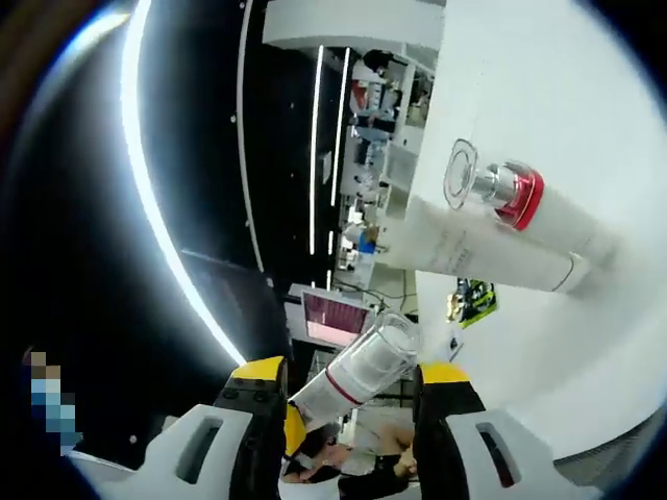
[request] Work out how far the long white tube at pixel x=490, y=256 is from the camera's viewpoint. Use a full sentence.
[reply] By my estimate, the long white tube at pixel x=490, y=256 is 0.13 m from the camera.
[request] Camera-to-pixel x=222, y=203 range? Tell me briefly.
[reply] Along the camera's viewing axis, pixel x=222, y=203 is 2.37 m out.
[request] how far the long white tube at pixel x=490, y=256 from pixel x=331, y=281
Use a full sentence.
[reply] As the crow flies, the long white tube at pixel x=490, y=256 to pixel x=331, y=281 is 5.86 m.
[request] What depth does the camera see pixel x=224, y=117 at? Use a full sentence.
[reply] Relative to the camera, pixel x=224, y=117 sits at a depth of 1.87 m.
[request] Please report the distance between the lens and pixel x=362, y=192. Use a full sentence.
[reply] From the viewpoint of this photo, pixel x=362, y=192 is 5.77 m away.
[request] Roughly how far is pixel x=362, y=192 from pixel x=425, y=233 in the actual scene? Use a full sentence.
[reply] Measured in 3D, the distance from pixel x=362, y=192 to pixel x=425, y=233 is 5.95 m.
[request] Which is nearer to the camera, would you say: pixel x=338, y=398 or pixel x=331, y=281? Tell me briefly.
[reply] Depth-wise, of pixel x=338, y=398 and pixel x=331, y=281, the nearer is pixel x=338, y=398.
[request] please estimate depth for pixel x=329, y=169
Tell me briefly.
[reply] Looking through the camera, pixel x=329, y=169 is about 5.54 m away.
